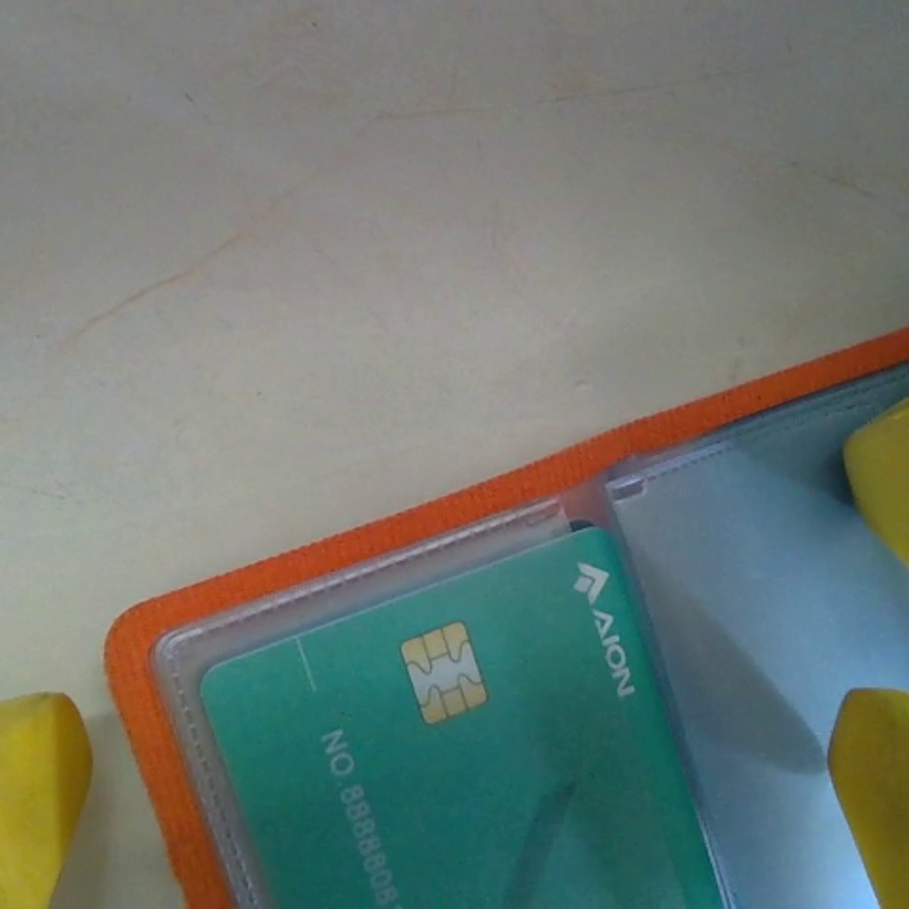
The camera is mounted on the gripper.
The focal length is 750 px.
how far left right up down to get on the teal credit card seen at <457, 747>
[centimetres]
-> Right 0.0 centimeters, then down 0.3 centimeters.
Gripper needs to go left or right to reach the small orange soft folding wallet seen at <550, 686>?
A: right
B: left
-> A
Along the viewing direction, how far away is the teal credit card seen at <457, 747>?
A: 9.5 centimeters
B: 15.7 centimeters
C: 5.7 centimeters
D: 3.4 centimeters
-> A
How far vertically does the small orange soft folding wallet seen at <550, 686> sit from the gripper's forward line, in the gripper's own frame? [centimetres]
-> Up 0.3 centimeters.
